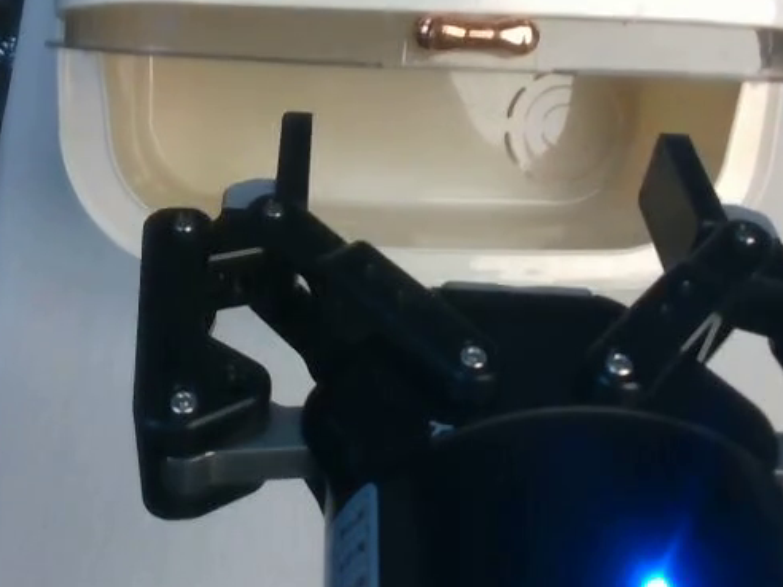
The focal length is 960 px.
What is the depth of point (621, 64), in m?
0.351
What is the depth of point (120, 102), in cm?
50.7
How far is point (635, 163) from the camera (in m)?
0.595
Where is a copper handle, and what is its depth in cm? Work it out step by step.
Position in the image: (476, 37)
Edges: (416, 34), (538, 37)
Apparent span = sqrt((538 - 416)^2 + (37 - 34)^2) = 122 px
Actual span: about 4.4 cm
Depth = focal length * actual span / apparent span = 960 * 4.4 / 122 = 34.6 cm
